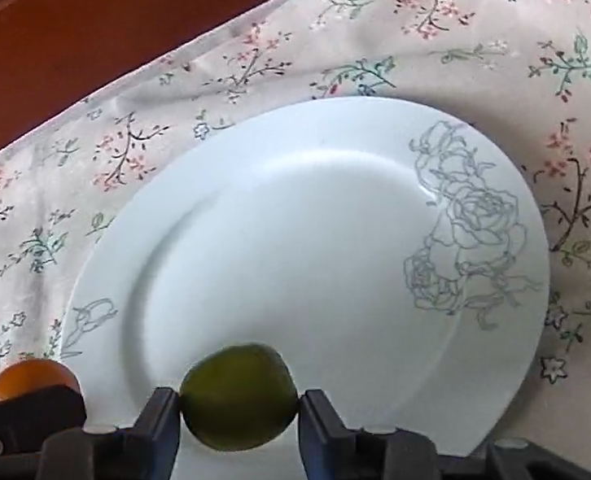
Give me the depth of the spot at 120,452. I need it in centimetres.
That's 10 centimetres.
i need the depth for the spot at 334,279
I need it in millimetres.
Approximately 236 millimetres.
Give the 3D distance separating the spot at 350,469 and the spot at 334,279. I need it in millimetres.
I'd say 141 millimetres.
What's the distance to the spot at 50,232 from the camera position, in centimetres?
Maybe 33 centimetres.
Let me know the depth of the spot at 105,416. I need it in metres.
The camera is 0.22 metres from the spot at 105,416.
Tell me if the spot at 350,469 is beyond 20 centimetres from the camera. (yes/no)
no
